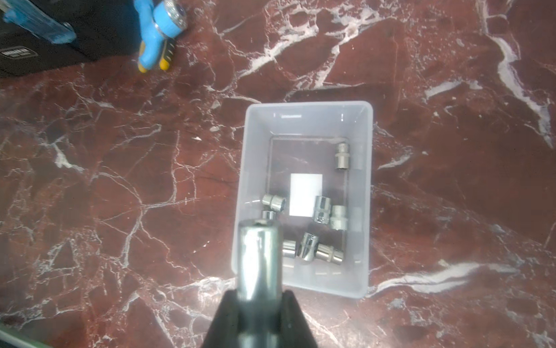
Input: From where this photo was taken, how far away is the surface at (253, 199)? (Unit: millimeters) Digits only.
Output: 235
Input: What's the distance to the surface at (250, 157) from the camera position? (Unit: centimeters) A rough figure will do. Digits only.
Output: 22
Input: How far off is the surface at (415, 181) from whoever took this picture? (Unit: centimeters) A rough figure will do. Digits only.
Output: 25
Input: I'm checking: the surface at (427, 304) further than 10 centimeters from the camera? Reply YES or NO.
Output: YES
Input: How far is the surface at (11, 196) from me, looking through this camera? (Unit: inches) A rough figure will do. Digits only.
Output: 14
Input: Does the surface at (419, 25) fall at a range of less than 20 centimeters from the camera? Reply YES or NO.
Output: NO
